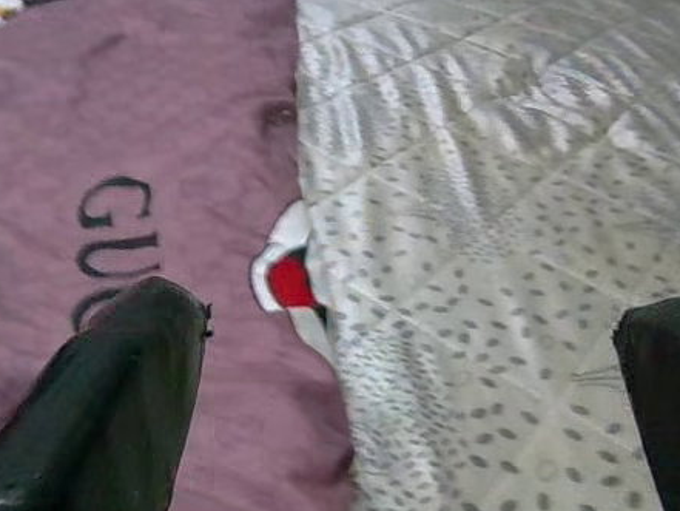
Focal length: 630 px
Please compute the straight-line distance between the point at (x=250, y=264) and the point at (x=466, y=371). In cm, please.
12.5 cm
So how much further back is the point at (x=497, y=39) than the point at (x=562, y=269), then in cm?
28.7 cm
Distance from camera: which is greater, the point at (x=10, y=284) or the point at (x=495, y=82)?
The point at (x=495, y=82)
